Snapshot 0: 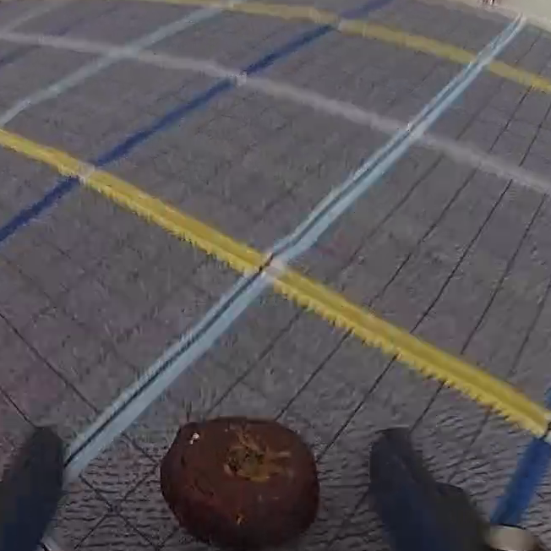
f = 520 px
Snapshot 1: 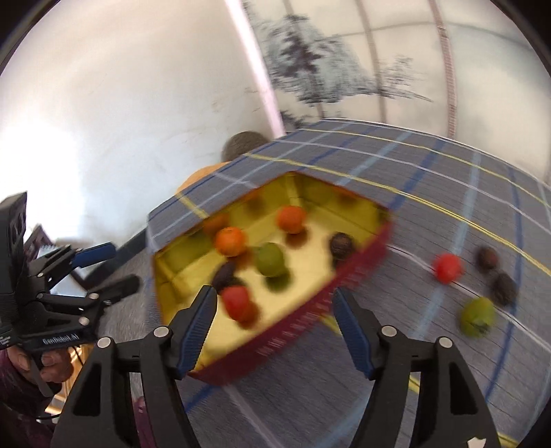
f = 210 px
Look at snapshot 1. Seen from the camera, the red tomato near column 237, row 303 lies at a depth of 19 cm.
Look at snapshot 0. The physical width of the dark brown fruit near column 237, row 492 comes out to 4 cm.
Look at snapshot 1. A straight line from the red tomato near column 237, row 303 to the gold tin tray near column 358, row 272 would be 11 cm long.
